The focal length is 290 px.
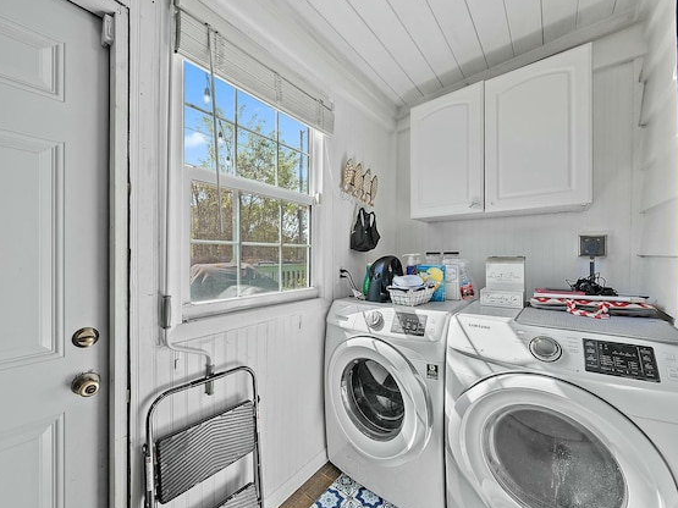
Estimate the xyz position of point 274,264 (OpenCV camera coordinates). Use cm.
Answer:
(-36, 6, 160)

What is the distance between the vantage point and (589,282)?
5.24 ft

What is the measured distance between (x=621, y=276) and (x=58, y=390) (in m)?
2.58

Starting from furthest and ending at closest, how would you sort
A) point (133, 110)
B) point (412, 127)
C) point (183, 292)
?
1. point (412, 127)
2. point (183, 292)
3. point (133, 110)

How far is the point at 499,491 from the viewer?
1142 millimetres

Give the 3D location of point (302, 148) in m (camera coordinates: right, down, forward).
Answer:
(-0.23, -0.64, 1.78)

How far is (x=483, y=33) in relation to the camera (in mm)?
1642

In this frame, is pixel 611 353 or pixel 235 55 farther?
pixel 235 55

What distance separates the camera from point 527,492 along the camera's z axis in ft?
3.74

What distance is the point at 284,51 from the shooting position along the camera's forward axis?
1506 mm

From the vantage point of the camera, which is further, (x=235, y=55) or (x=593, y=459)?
(x=235, y=55)

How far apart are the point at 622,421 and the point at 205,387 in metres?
1.47

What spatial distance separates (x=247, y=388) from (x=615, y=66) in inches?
103

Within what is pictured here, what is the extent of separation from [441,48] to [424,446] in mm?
2165

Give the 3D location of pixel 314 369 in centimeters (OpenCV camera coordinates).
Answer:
(-15, 69, 173)

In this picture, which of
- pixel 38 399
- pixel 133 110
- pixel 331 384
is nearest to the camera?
pixel 38 399

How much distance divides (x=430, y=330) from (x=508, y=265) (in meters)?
0.68

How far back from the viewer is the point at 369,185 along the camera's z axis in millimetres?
2187

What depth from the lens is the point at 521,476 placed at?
3.81ft

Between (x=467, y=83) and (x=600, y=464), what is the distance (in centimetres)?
222

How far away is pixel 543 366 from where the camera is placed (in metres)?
1.07

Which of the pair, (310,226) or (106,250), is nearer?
(106,250)

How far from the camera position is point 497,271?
5.56ft
